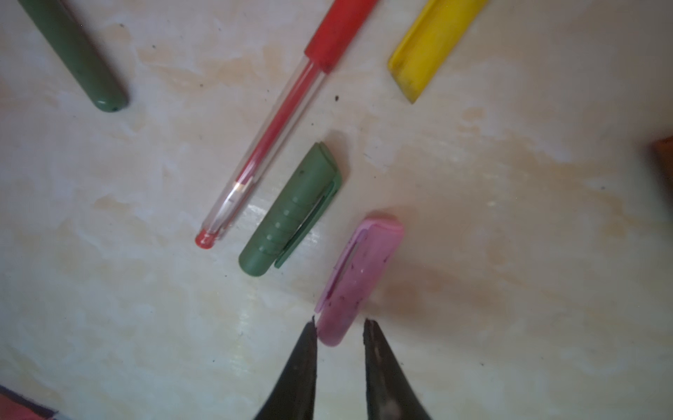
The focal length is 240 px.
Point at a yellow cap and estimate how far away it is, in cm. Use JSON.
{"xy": [434, 40], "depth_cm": 6.8}
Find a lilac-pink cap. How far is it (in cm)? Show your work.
Pixel: (359, 275)
Opposite edges: (334, 267), (373, 288)
Size in pixels = sqrt((373 - 334)^2 + (288 - 267)^2) = 44 px
True size ≈ 1.8 cm
Distance from the camera = focal length * true size / size in pixels = 240 * 1.8 / 44 = 9.8 cm
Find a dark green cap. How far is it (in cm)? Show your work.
Pixel: (291, 215)
Opposite edges: (251, 276), (333, 157)
Size in pixels = sqrt((333 - 251)^2 + (276 - 157)^2) = 145 px
True size ≈ 5.7 cm
Distance from the camera = focal length * true size / size in pixels = 240 * 5.7 / 145 = 9.4 cm
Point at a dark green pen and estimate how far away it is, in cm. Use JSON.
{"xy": [75, 54], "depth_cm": 8.8}
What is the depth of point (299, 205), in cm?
8.8
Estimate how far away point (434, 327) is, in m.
0.10
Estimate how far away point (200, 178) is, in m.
0.10
